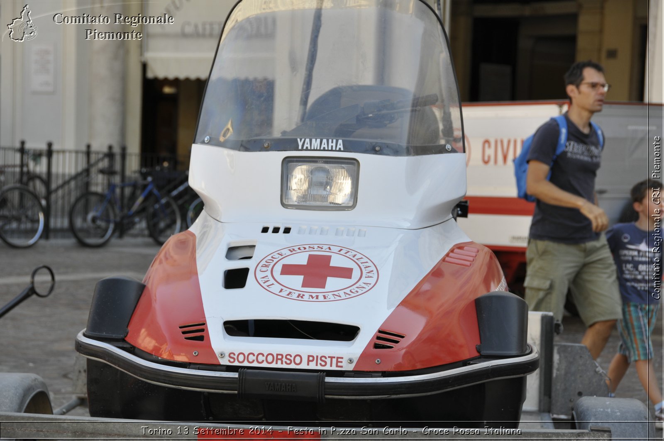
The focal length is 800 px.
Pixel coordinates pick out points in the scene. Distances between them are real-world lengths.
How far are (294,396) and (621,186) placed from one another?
264 inches

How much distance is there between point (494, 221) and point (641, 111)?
1.90m

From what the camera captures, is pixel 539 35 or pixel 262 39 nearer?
pixel 262 39

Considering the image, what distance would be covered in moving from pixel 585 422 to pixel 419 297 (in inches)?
34.3

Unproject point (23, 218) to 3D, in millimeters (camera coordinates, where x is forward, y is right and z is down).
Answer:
(12578, -4833, -39)

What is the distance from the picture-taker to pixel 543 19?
1906 cm

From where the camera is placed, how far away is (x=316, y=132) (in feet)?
11.9

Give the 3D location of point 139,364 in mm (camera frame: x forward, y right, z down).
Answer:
(2873, -690, 515)

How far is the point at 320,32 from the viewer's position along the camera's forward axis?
3.88 meters

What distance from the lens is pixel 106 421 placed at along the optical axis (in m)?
2.54

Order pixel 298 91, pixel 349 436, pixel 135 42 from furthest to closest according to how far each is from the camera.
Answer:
pixel 135 42
pixel 298 91
pixel 349 436

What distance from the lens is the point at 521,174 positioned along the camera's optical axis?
5.27 metres

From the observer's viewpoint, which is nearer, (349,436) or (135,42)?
(349,436)

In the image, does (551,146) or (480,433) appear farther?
(551,146)

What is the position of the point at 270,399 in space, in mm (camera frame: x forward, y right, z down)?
(2725, -209, 607)

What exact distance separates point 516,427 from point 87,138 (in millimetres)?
14581

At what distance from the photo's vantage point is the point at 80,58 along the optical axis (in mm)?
15789

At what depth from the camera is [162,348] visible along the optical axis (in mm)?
2902

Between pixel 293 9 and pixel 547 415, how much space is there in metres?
2.39

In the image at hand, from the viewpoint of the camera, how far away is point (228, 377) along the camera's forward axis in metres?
2.72

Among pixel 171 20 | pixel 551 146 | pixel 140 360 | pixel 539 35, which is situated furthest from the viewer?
pixel 539 35

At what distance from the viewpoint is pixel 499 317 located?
2.97 meters

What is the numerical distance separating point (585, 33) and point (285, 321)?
16.4 metres
